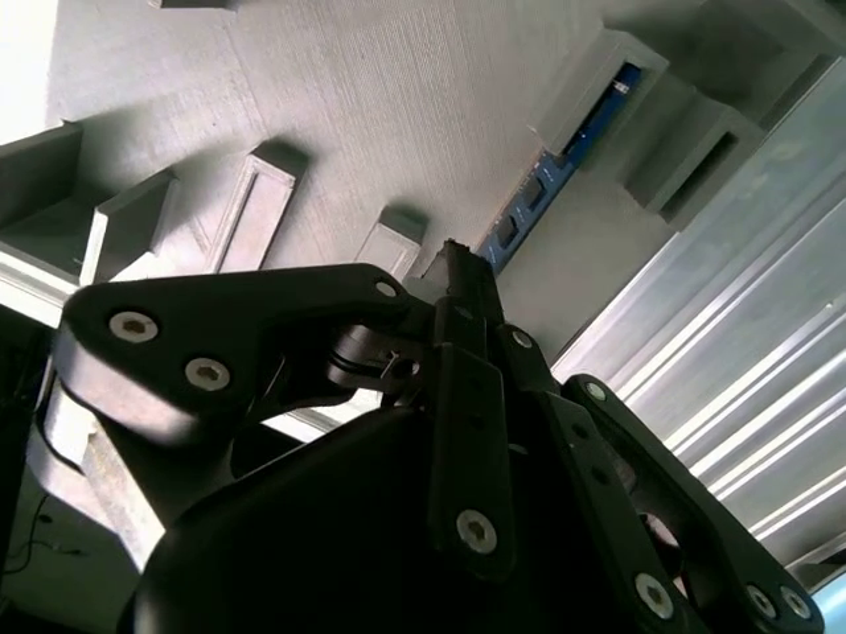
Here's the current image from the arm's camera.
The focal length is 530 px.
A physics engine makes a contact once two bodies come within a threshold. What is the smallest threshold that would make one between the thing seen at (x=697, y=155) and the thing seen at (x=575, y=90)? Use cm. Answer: Approx. 2.0 centimetres
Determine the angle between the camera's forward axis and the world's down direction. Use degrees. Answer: Approx. 32 degrees
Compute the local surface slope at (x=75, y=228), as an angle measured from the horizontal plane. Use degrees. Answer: Approx. 83 degrees
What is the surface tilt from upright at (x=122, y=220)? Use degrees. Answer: Approx. 2 degrees
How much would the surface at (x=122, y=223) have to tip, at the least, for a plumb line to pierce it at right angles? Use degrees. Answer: Approx. 88 degrees
